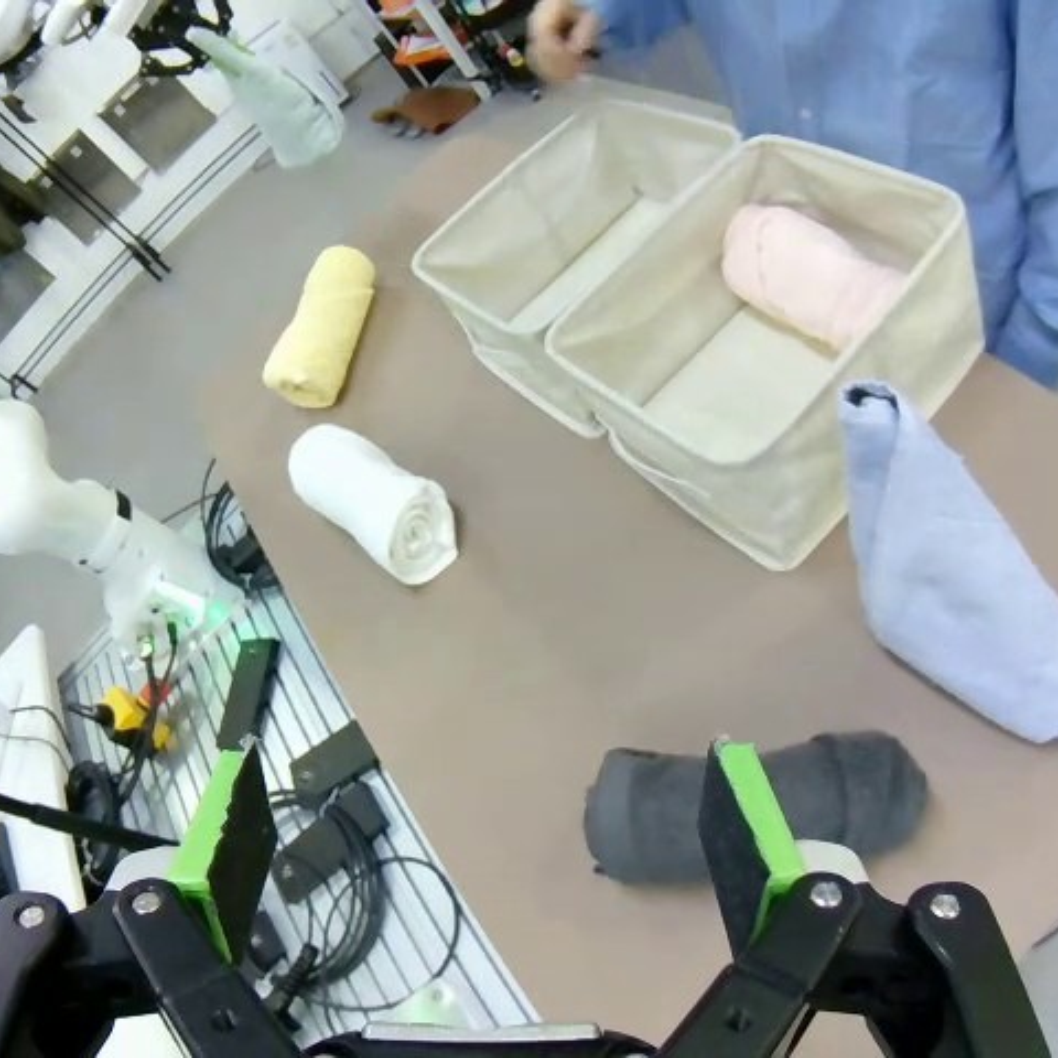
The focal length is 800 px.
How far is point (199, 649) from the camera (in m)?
1.071
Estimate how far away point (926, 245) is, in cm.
51.3
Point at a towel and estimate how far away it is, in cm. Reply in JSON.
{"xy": [959, 600], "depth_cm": 39.8}
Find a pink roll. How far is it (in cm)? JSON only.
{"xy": [787, 265], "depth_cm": 58.3}
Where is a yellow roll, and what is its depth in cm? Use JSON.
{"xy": [307, 364], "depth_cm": 88.6}
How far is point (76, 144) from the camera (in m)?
3.358
